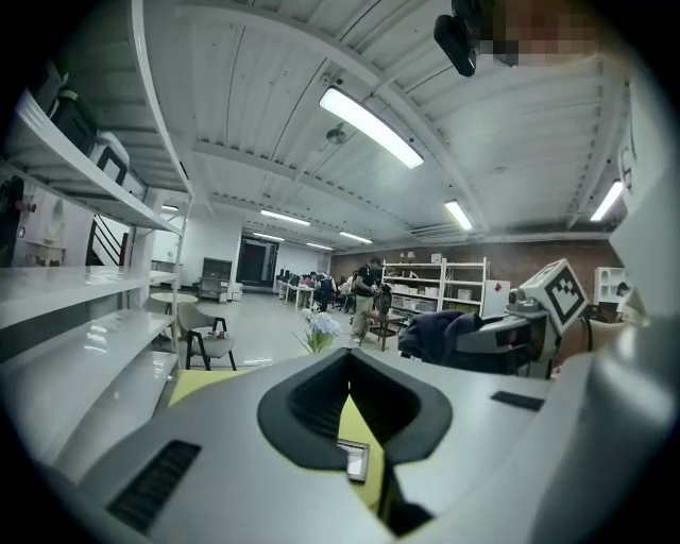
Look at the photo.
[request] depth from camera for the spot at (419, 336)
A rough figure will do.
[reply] Close to 19 centimeters.
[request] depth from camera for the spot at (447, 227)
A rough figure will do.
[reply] Close to 361 centimeters.
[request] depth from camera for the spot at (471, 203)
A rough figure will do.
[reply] Close to 220 centimeters.
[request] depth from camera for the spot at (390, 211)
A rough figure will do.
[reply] Close to 361 centimeters.
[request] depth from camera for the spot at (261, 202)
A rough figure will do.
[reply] Close to 370 centimeters.
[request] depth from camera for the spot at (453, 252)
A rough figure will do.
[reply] Close to 398 centimeters.
